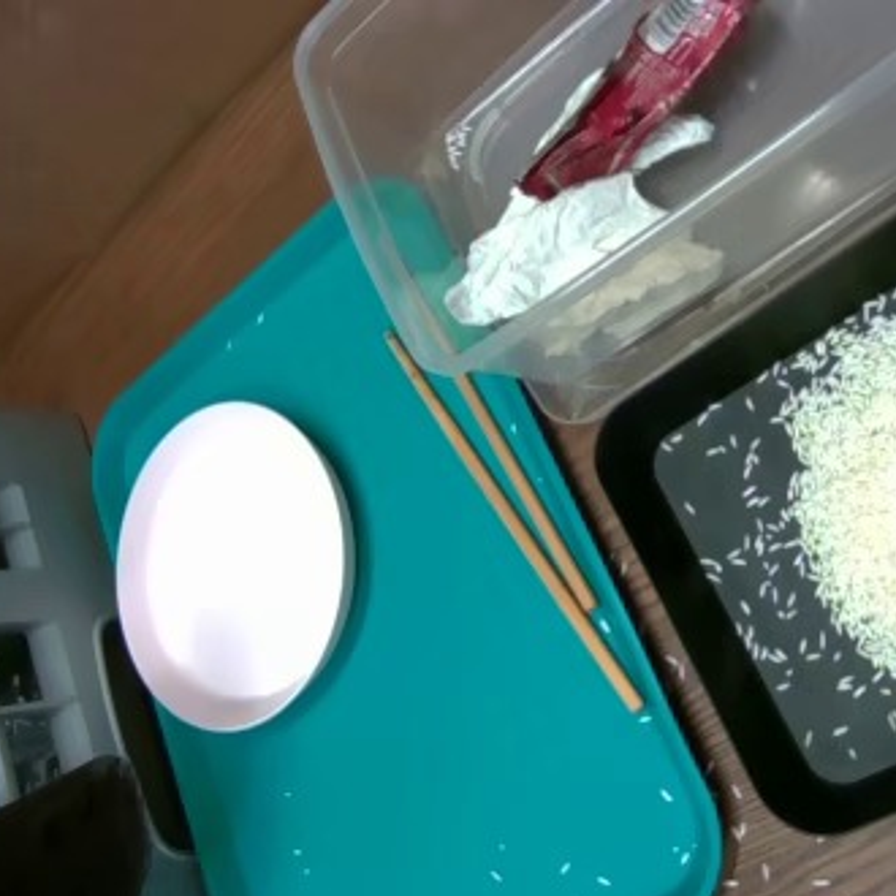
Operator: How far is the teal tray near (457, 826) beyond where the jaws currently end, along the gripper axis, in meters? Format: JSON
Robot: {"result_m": 0.252}
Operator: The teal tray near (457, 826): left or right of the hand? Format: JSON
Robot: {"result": "left"}
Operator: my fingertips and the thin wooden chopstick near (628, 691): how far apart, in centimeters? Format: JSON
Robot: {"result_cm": 30.4}
